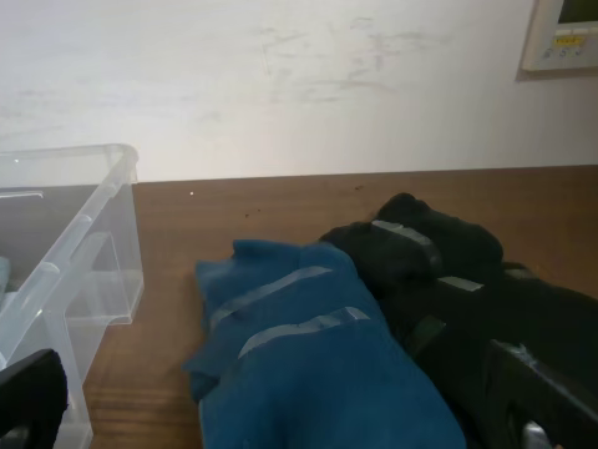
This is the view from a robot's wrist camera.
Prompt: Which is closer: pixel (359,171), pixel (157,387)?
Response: pixel (157,387)

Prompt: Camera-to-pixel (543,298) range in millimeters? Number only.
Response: 307

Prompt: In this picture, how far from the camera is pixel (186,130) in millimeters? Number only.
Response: 583

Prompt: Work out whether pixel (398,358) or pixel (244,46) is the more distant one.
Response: pixel (244,46)

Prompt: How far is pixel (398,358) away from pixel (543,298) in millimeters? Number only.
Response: 153

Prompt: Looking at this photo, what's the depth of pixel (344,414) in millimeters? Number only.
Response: 189

